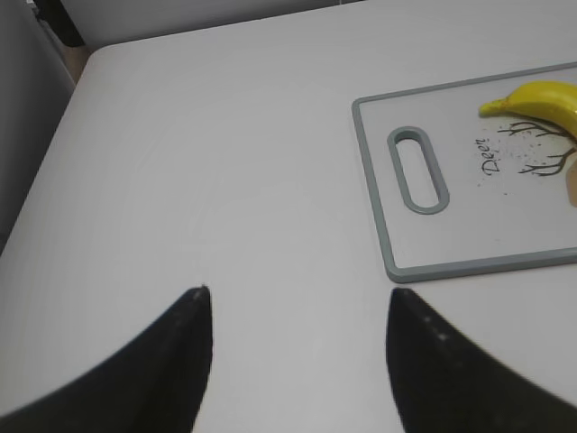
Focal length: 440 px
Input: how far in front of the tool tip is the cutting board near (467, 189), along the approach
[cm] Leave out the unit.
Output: 28.0
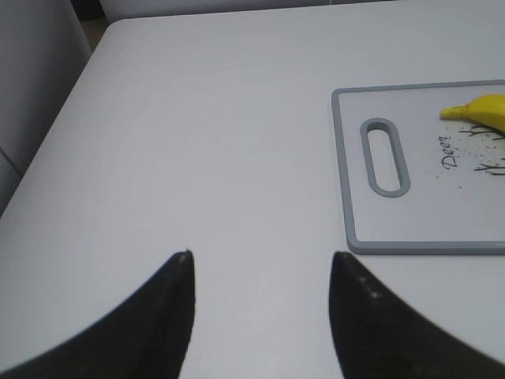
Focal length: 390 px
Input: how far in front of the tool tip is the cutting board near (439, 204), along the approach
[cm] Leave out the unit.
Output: 24.4
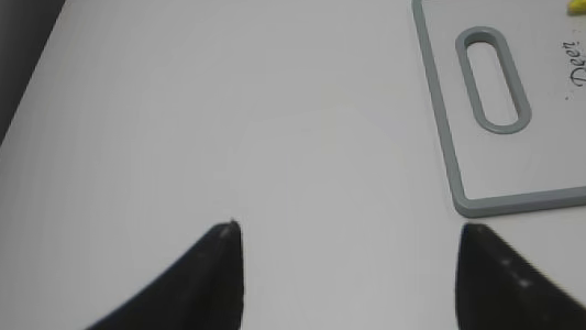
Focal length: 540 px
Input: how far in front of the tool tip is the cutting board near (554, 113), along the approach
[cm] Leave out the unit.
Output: 27.2
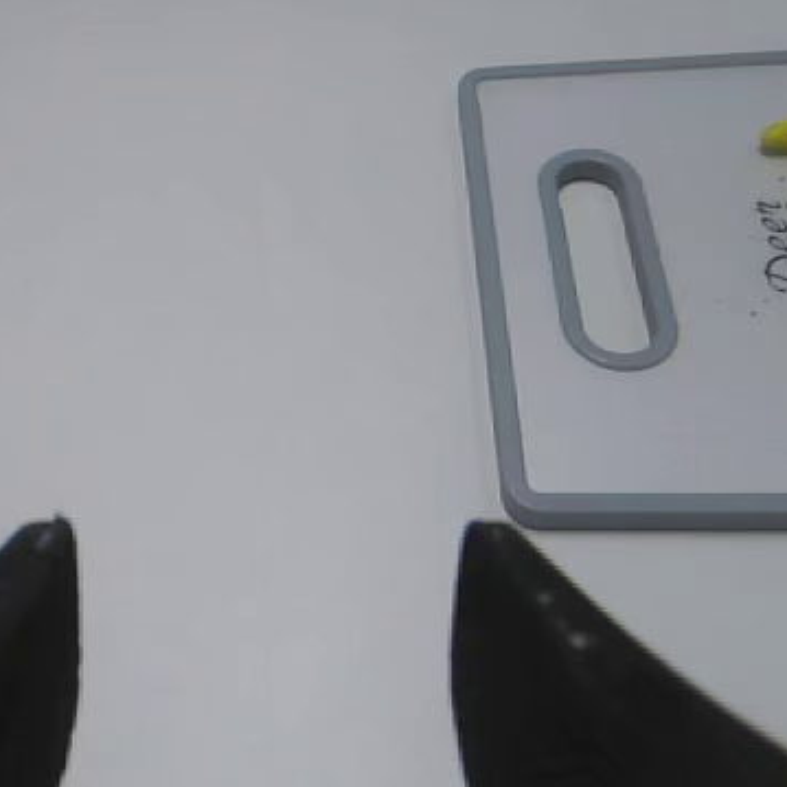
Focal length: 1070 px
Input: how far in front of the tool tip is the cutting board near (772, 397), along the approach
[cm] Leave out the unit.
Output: 24.0
